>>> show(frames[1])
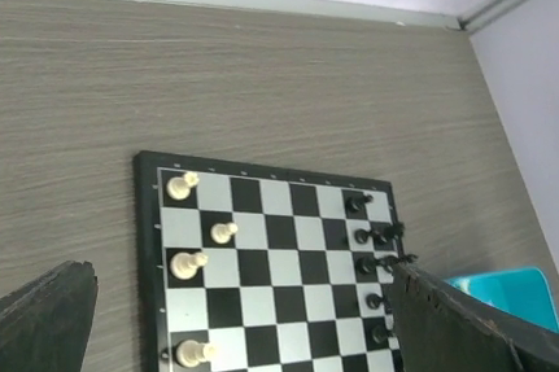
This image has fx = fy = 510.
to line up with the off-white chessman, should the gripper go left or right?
left

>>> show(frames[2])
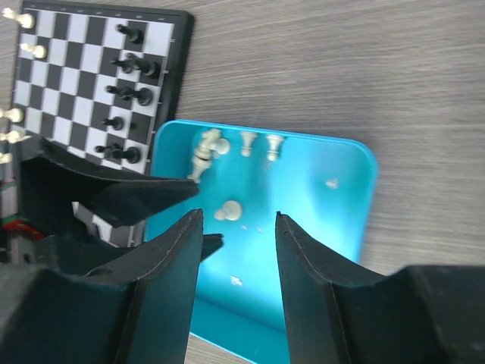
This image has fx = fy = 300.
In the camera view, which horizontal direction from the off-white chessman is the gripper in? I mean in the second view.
right

